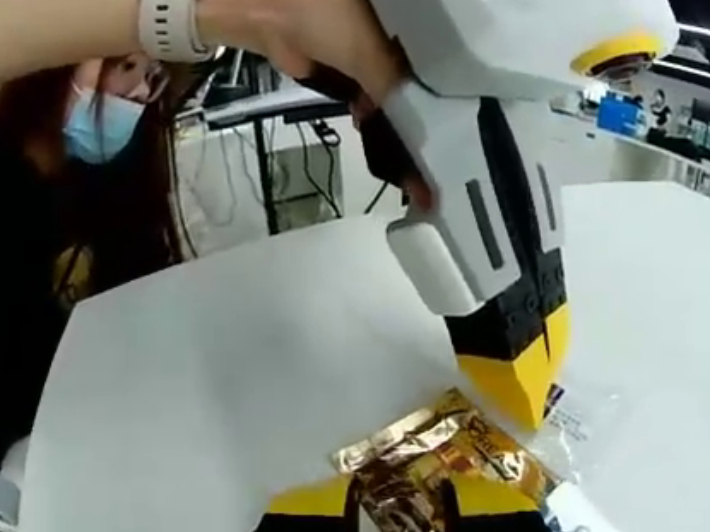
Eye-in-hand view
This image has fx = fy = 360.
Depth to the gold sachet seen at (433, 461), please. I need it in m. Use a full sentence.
From the viewpoint of this photo, the gold sachet seen at (433, 461) is 0.120 m away.
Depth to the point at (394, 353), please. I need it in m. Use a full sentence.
From the viewpoint of this photo, the point at (394, 353) is 0.180 m away.
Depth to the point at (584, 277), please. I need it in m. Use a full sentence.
From the viewpoint of this photo, the point at (584, 277) is 0.235 m away.
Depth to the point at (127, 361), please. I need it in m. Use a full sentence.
From the viewpoint of this photo, the point at (127, 361) is 0.190 m away.
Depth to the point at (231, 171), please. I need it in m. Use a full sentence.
From the viewpoint of this photo, the point at (231, 171) is 1.433 m away.
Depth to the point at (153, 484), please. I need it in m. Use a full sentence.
From the viewpoint of this photo, the point at (153, 484) is 0.116 m away.
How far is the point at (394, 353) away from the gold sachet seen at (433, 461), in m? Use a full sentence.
As the crow flies, the point at (394, 353) to the gold sachet seen at (433, 461) is 0.067 m.
